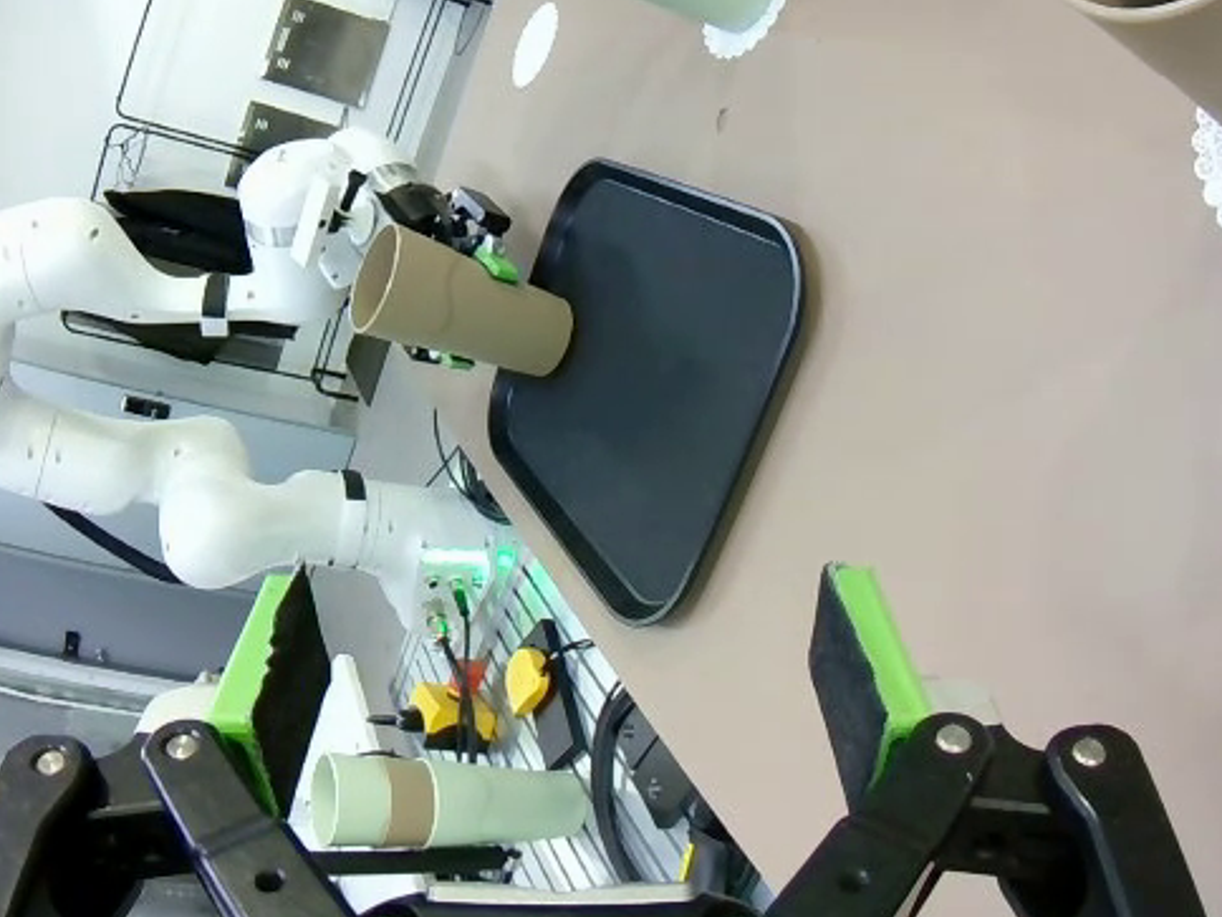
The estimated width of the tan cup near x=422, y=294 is 7 centimetres.
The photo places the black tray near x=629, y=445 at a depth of 61 centimetres.
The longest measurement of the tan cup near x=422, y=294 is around 17 centimetres.
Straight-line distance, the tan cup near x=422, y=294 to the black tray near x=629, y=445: 18 centimetres.
